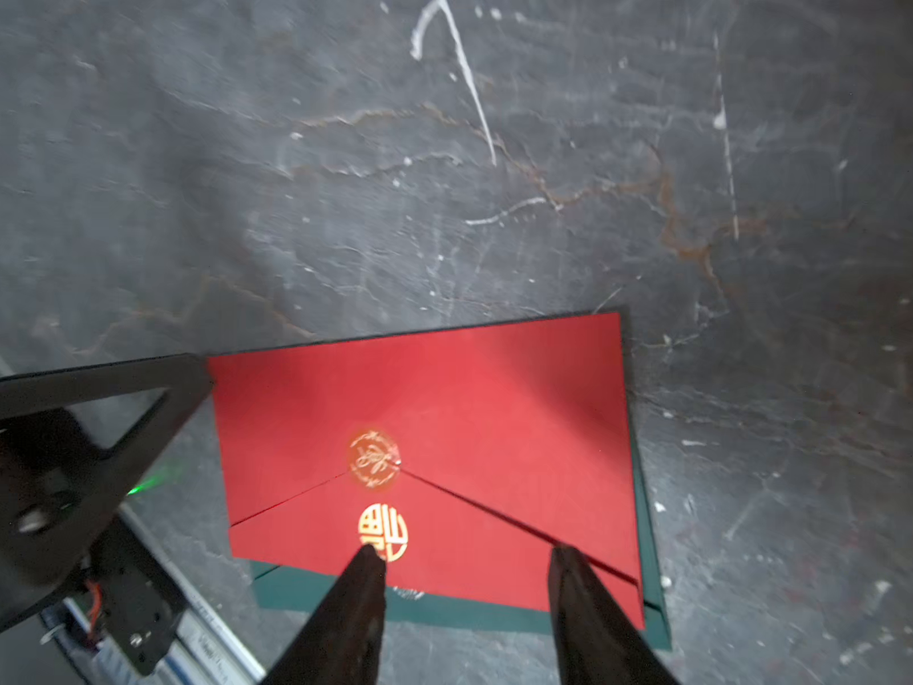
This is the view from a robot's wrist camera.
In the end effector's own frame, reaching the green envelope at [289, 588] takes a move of 10.2 centimeters to the left, 11.9 centimeters down and 7.0 centimeters forward.
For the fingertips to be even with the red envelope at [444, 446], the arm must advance 6.9 centimeters.
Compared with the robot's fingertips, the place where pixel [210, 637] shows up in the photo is lower.
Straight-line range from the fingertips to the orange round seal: 9.8 centimeters.
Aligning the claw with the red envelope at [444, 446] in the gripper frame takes 1.3 centimeters to the left and 2.4 centimeters down.
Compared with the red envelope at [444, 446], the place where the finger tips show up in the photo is lower.
